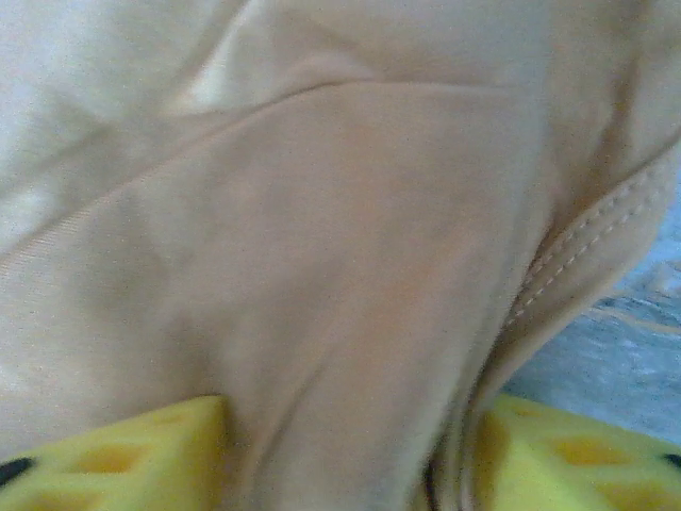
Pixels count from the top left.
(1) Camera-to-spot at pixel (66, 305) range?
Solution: 9.0 cm
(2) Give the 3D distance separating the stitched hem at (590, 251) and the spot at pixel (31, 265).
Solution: 11.5 cm
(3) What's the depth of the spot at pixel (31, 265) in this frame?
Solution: 8.9 cm
